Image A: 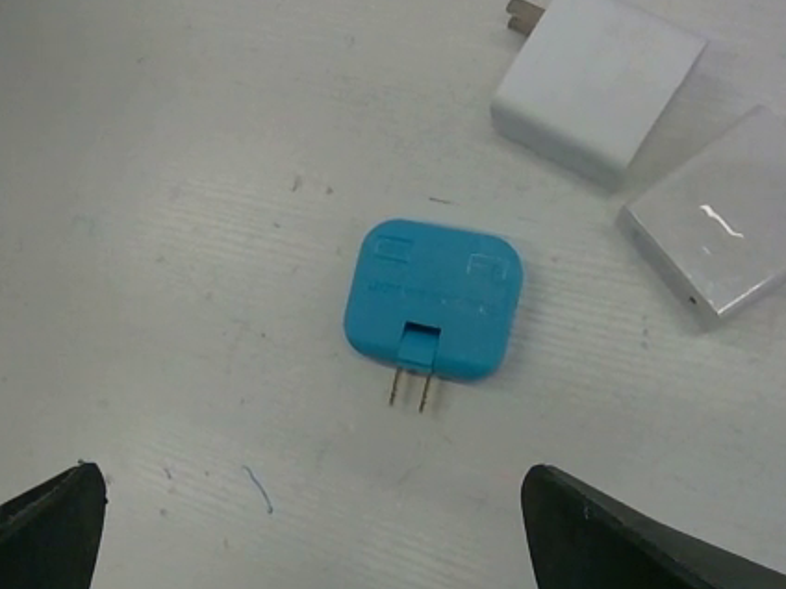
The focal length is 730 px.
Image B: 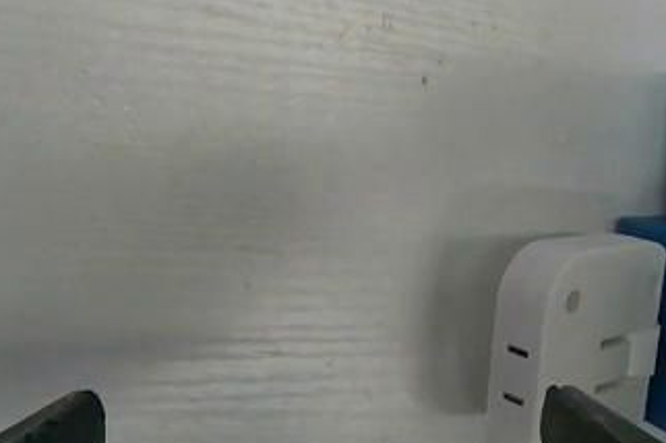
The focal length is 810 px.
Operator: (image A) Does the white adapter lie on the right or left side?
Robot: Right.
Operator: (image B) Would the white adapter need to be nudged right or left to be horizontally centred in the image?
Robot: Left.
